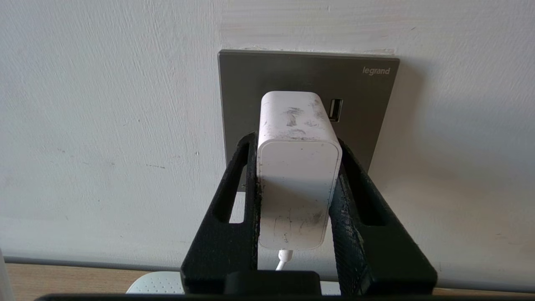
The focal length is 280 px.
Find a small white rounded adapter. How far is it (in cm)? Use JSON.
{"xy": [297, 167], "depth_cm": 9.8}
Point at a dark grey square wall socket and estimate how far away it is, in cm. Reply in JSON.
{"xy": [250, 83], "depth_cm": 14.3}
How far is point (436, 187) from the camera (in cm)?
19.0
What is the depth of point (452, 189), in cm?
19.1
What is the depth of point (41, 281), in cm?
24.9
